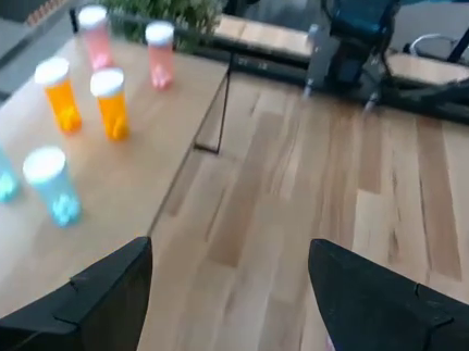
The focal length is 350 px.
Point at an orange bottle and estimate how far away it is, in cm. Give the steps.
Pixel: (52, 78)
Opposite edges: (48, 59), (65, 132)
Size in pixels = √((65 - 48)² + (132 - 59)²) = 75 px
Actual size ≈ 6.7 cm
Depth = focal length × actual size / size in pixels = 350 × 6.7 / 75 = 31.3 cm
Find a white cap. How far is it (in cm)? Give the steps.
Pixel: (45, 162)
Opposite edges: (24, 173), (63, 154)
Size in pixels = √((63 - 24)² + (173 - 154)²) = 43 px
Actual size ≈ 2.8 cm
Depth = focal length × actual size / size in pixels = 350 × 2.8 / 43 = 22.8 cm
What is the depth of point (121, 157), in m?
0.321
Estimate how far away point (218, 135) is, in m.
0.554
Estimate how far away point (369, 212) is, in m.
0.481
